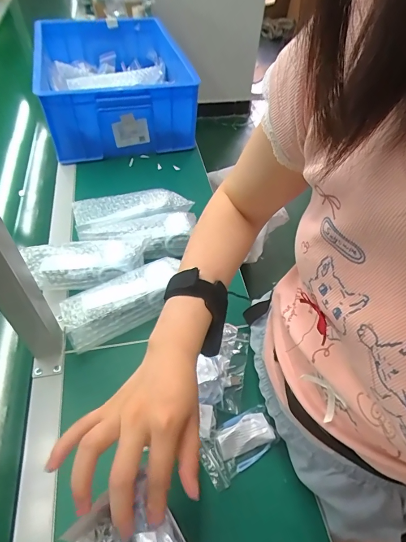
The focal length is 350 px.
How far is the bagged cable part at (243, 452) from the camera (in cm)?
43.4
